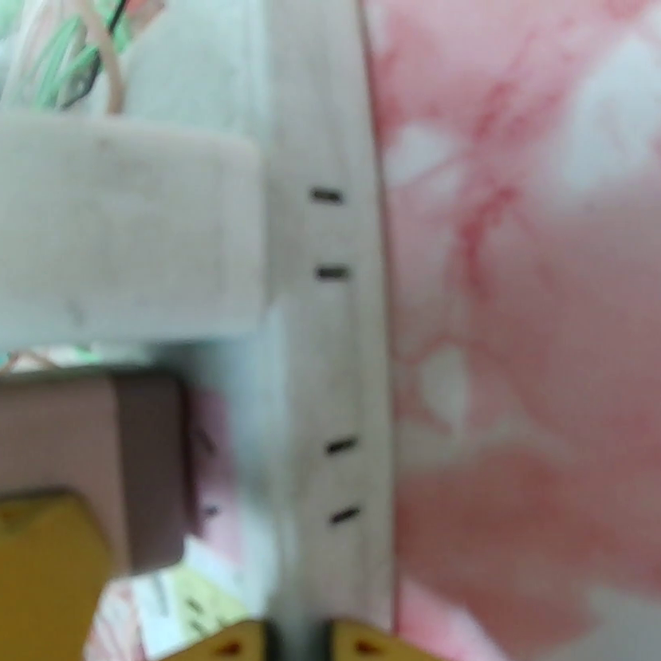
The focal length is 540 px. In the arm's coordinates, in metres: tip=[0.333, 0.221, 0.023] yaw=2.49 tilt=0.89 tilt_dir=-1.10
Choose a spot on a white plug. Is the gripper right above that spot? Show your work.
White plug: pixel (10, 230)
Going straight down, the gripper lands at: (315, 652)
Offset right in the picture ≈ -0.008 m
Offset up in the picture ≈ 0.073 m
Picture right, in the arm's axes = (cos(yaw), sin(yaw)) = (cos(2.49), sin(2.49)) = (-0.795, 0.606)
Picture up, in the arm's axes = (-sin(yaw), cos(yaw)) = (-0.606, -0.795)
Move = offset right · picture right + offset up · picture up = -0.008 · (-0.795, 0.606) + 0.073 · (-0.606, -0.795) = (-0.038, -0.063) m
Target = tip + move = (0.333, 0.221) + (-0.038, -0.063) = (0.295, 0.158) m
Distance to move = √((-0.038)² + (-0.063)²) = 0.074 m
Lined up (within 0.02 m)? 0.074 ≥ 0.02, so no
